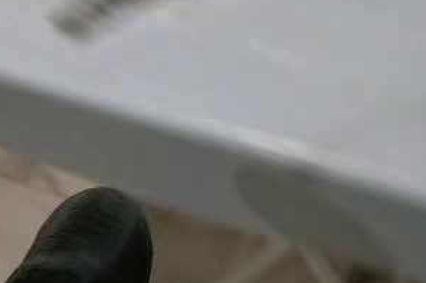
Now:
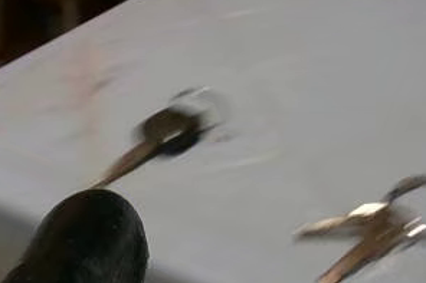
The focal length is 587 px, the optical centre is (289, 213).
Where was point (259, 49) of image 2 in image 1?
out of view
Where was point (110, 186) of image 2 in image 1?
out of view
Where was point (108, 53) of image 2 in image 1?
out of view
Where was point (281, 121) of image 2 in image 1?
out of view
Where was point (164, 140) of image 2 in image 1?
out of view
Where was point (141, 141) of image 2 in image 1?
out of view
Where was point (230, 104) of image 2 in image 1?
out of view
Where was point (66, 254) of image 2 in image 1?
on the gripper
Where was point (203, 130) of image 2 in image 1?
out of view
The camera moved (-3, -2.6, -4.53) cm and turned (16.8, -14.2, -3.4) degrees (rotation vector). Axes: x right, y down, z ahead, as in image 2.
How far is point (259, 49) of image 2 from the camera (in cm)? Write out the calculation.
Same point in image 1: out of view, so can't triangulate
Depth by eye ≈ 42.2 cm
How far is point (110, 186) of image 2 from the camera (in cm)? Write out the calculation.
Same point in image 1: out of view, so can't triangulate
Depth by eye ≈ 31.0 cm
